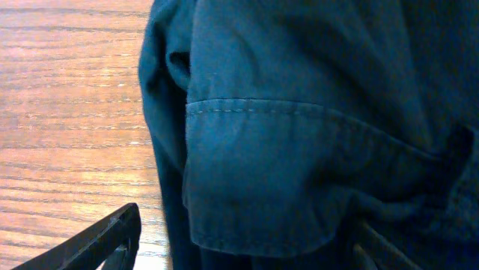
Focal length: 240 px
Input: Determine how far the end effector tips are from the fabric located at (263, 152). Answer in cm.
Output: 3.8
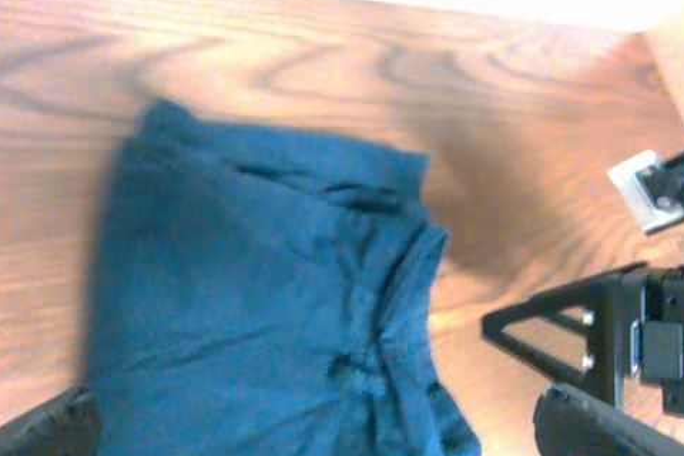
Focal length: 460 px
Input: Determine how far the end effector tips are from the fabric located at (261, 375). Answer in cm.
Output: 22.3
